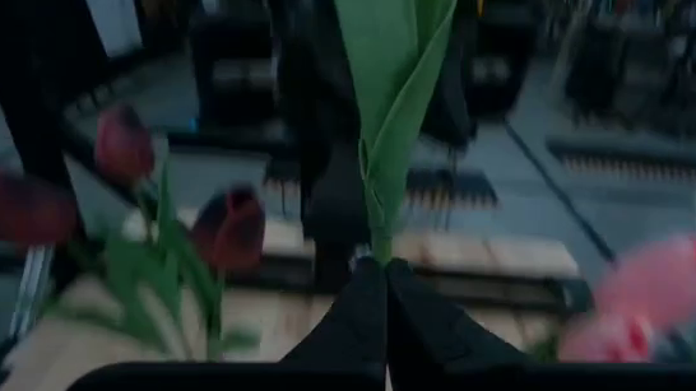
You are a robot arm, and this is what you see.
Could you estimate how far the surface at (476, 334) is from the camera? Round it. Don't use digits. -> seven centimetres
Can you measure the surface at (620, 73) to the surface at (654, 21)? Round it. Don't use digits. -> fifty centimetres
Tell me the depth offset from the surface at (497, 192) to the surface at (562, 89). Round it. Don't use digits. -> one hundred seventy-six centimetres
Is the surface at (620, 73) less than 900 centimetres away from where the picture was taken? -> yep
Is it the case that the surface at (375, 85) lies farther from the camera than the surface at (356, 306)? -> yep
